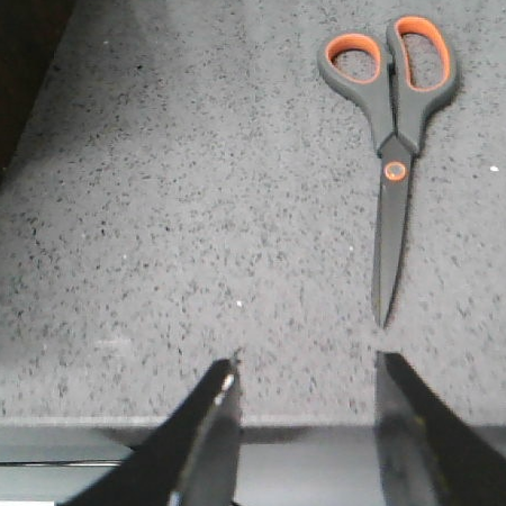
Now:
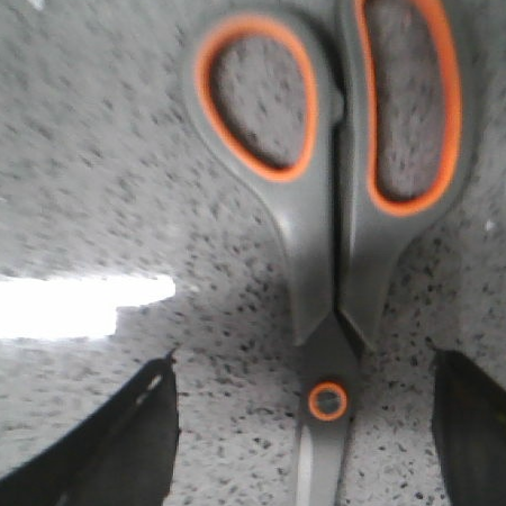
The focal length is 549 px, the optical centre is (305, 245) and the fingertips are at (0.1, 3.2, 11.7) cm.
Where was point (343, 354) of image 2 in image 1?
[401, 151]
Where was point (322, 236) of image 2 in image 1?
[386, 102]
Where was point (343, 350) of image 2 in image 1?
[401, 149]
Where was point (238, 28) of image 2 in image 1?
[344, 40]
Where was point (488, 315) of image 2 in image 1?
[483, 146]
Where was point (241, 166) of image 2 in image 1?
[346, 81]
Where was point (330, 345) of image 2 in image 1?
[394, 147]
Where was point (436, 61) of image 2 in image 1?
[436, 48]
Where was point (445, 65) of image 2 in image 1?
[440, 45]
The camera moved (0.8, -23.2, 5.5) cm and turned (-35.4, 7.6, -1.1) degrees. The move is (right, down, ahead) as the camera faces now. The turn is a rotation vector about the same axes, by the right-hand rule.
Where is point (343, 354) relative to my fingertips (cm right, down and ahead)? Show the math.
Match in image 1: (401, 151)
Lens distortion: small
With the camera's turn undone = (401, 151) rotated by (35.4, -7.6, 1.1) degrees = (354, -297)
Parallax in y = -297 - 354 = -651 px
Pixels from centre = -297 - 245 = -542 px
Depth = (focal length × move down - pixels from centre × move ahead) / parallax = (549 × (-23.2) - (-542) × 5.5) / (-651) = (-12736.8 - (-2981)) / (-651) = -9755.8 / (-651) = 15.0 cm
Right of the camera = (x - centre x) × depth / focal length = (343 - 305) × 15.0 / 549 = 1.0 cm
Down from the camera = (y - centre y) × depth / focal length = (354 - 245) × 15.0 / 549 = 3.0 cm
From the fingertips = (right, down, depth) - fingertips = (1.0, 3.0, 15.0) - (0.1, 3.2, 11.7) = (0.9, -0.2, 3.3) cm
Between the fingers? no
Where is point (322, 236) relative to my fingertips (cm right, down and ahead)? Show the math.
Match in image 1: (386, 102)
Lens distortion: small
With the camera's turn undone = (386, 102) rotated by (35.4, -7.6, 1.1) degrees = (340, -400)
Parallax in y = -400 - 236 = -636 px
Pixels from centre = -400 - 245 = -645 px
Depth = (focal length × move down - pixels from centre × move ahead) / parallax = (549 × (-23.2) - (-645) × 5.5) / (-636) = (-12736.8 - (-3547.5)) / (-636) = -9189.3 / (-636) = 14.4 cm
Right of the camera = (x - centre x) × depth / focal length = (322 - 305) × 14.4 / 549 = 0.4 cm
Down from the camera = (y - centre y) × depth / focal length = (236 - 245) × 14.4 / 549 = -0.2 cm
From the fingertips = (right, down, depth) - fingertips = (0.4, -0.2, 14.4) - (0.1, 3.2, 11.7) = (0.3, -3.4, 2.7) cm
Between the fingers? no
